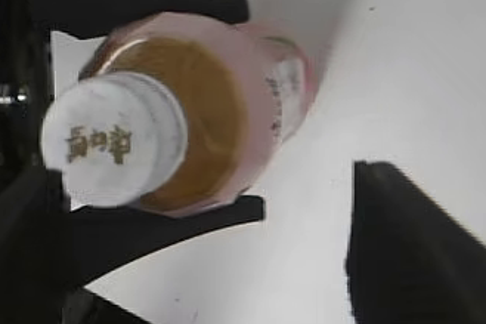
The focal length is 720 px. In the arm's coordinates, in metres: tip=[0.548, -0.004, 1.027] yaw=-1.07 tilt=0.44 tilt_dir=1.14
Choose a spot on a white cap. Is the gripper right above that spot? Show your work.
White cap: at (114, 132)
Spot straight below the gripper: (333, 80)
Gap right in the image: about -0.030 m
Gap up in the image: about 0.008 m (as if seen from straight overhead; perspective puts the point's pixel below the landing spot)
Image right, in the arm's axes = (cos(yaw), sin(yaw)) = (cos(-1.07), sin(-1.07)) = (0.480, -0.877)
Image up, in the arm's axes = (-sin(yaw), cos(yaw)) = (0.877, 0.480)
Move = gap right * image right + gap up * image up = -0.030 * (0.480, -0.877) + 0.008 * (0.877, 0.480) = (-0.007, 0.030) m
Target = tip + move = (0.548, -0.004) + (-0.007, 0.030) = (0.541, 0.026) m
Distance to move = sqrt((-0.007)^2 + 0.030^2) = 0.031 m
Lined up (within 0.02 m)? 0.031 >= 0.02, so no
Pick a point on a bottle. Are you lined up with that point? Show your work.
Bottle: at (186, 101)
Spot straight below the gripper: (333, 80)
Gap right in the image: about -0.023 m
Gap up in the image: about 0.010 m (as if seen from straight overhead; perspective puts the point's pixel below the landing spot)
Image right, in the arm's axes = (cos(yaw), sin(yaw)) = (cos(-1.07), sin(-1.07)) = (0.480, -0.877)
Image up, in the arm's axes = (-sin(yaw), cos(yaw)) = (0.877, 0.480)
Move = gap right * image right + gap up * image up = -0.023 * (0.480, -0.877) + 0.010 * (0.877, 0.480) = (-0.002, 0.025) m
Target = tip + move = (0.548, -0.004) + (-0.002, 0.025) = (0.546, 0.021) m
Distance to move = sqrt((-0.002)^2 + 0.025^2) = 0.025 m
Lined up (within 0.02 m)? 0.025 >= 0.02, so no
